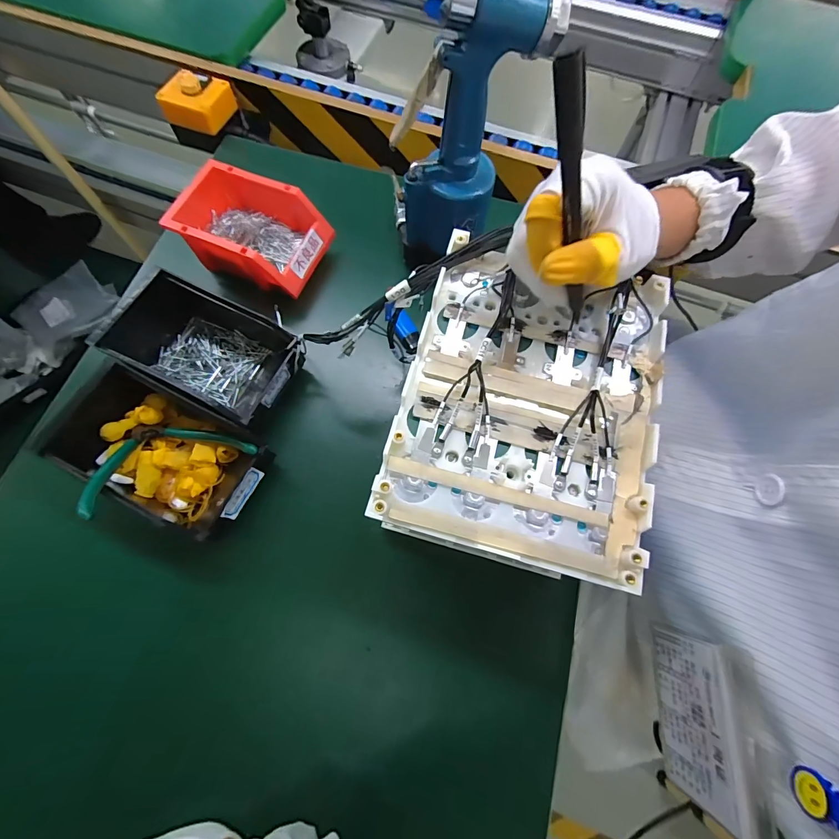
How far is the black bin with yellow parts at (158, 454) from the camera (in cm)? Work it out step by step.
Opposite edges: (64, 407), (241, 510)
Real span ≈ 19.8 cm
Apparent span = √((241 − 64)² + (510 − 407)²) = 205 px
Focal length ≈ 380 px
Depth = focal length × real span ÷ apparent span = 380 × 19.8 ÷ 205 = 36.7 cm
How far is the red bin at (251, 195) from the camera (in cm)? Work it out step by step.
Opposite edges: (171, 205), (323, 257)
Real span ≈ 19.5 cm
Apparent span = √((323 − 171)² + (257 − 205)²) = 161 px
Depth = focal length × real span ÷ apparent span = 380 × 19.5 ÷ 161 = 46.0 cm
